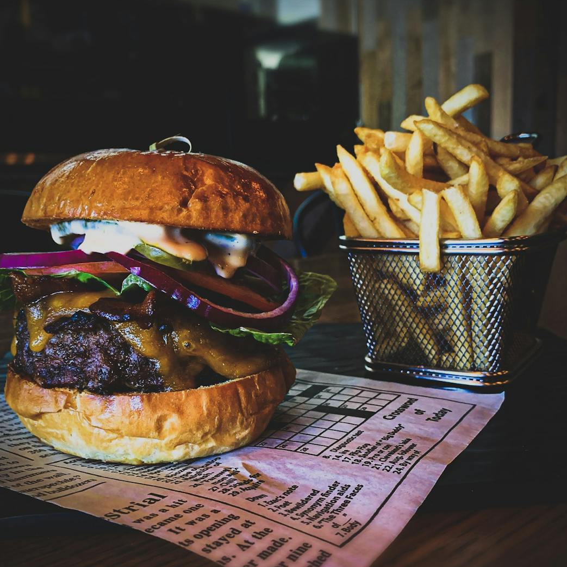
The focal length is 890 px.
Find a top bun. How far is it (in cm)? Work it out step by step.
Pixel: (161, 192)
Endpoints: (36, 186), (284, 199)
Apparent span = sqrt((284 - 36)**2 + (199 - 186)**2) = 248 px
Actual span ~ 9.8 cm
Depth = focal length * actual span / apparent span = 890 * 9.8 / 248 = 35.2 cm
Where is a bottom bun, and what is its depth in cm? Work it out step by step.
Pixel: (150, 417)
Endpoints: (23, 422), (273, 412)
Apparent span = sqrt((273 - 23)**2 + (422 - 412)**2) = 250 px
Actual span ~ 9.7 cm
Depth = focal length * actual span / apparent span = 890 * 9.7 / 250 = 34.5 cm
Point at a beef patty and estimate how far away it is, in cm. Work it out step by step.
Pixel: (86, 359)
Endpoints: (17, 344), (192, 379)
Apparent span = sqrt((192 - 17)**2 + (379 - 344)**2) = 178 px
Actual span ~ 7.1 cm
Depth = focal length * actual span / apparent span = 890 * 7.1 / 178 = 35.5 cm
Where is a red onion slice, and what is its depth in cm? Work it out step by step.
Pixel: (205, 305)
Endpoints: (108, 256), (289, 317)
Apparent span = sqrt((289 - 108)**2 + (317 - 256)**2) = 191 px
Actual span ~ 7.4 cm
Depth = focal length * actual span / apparent span = 890 * 7.4 / 191 = 34.5 cm
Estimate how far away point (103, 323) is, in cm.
35.2
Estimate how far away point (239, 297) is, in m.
0.37
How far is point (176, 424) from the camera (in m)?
0.34
